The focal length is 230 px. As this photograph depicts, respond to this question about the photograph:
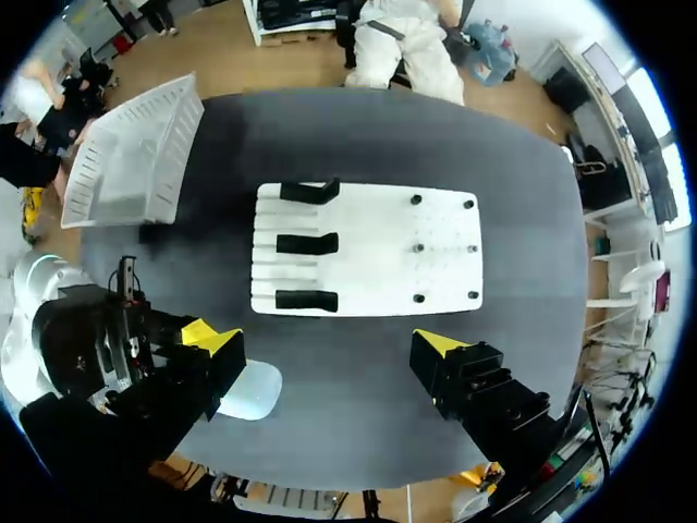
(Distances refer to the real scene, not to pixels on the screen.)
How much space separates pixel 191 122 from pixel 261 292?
295 mm

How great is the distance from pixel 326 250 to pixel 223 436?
335 millimetres

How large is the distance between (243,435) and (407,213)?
39.7 cm

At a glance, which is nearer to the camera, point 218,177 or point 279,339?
point 279,339

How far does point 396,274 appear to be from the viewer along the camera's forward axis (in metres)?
0.267

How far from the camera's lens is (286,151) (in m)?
0.289

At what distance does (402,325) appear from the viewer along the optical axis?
0.266 m

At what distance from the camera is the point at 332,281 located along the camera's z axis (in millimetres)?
265

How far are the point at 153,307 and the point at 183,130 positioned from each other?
27.5cm

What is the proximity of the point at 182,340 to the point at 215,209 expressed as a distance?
220 millimetres

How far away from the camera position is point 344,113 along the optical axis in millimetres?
295

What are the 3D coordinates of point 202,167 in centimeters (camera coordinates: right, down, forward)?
(-20.1, -13.1, 28.8)

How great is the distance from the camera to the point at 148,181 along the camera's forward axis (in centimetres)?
20.1

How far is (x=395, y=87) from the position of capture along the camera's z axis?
3.473 feet

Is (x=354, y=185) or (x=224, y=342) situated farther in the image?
(x=354, y=185)

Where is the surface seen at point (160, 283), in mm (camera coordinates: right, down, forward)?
(-260, 44, 268)

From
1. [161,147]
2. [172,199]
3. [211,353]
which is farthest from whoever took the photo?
[172,199]

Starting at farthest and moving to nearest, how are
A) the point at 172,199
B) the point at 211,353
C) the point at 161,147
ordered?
the point at 172,199 → the point at 161,147 → the point at 211,353

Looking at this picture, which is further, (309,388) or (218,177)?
(218,177)

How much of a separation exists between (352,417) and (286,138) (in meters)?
0.395

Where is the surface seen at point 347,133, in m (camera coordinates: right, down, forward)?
(0.017, -0.169, 0.291)

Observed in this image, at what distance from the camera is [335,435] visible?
249 mm

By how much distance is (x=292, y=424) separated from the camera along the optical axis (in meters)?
0.251
